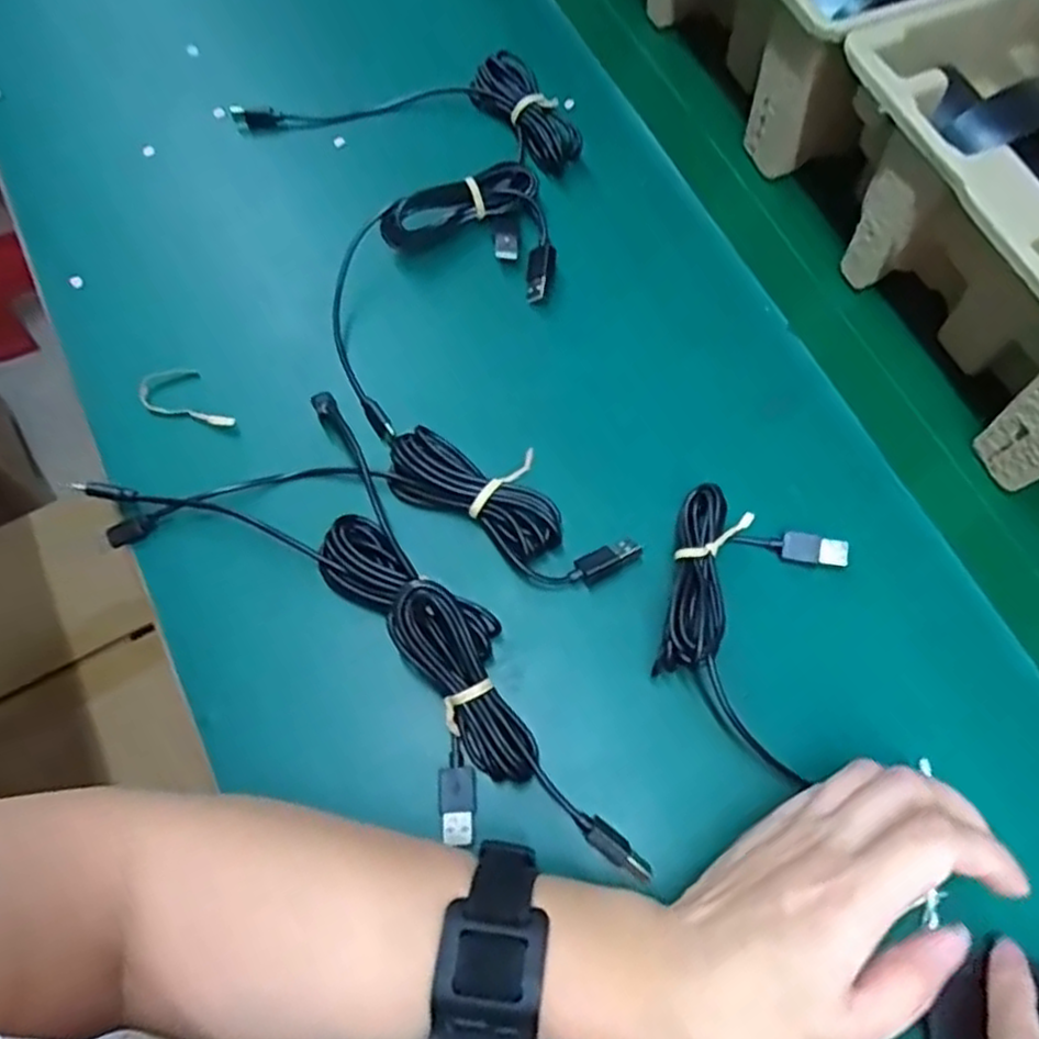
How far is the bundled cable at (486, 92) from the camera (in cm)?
46.6
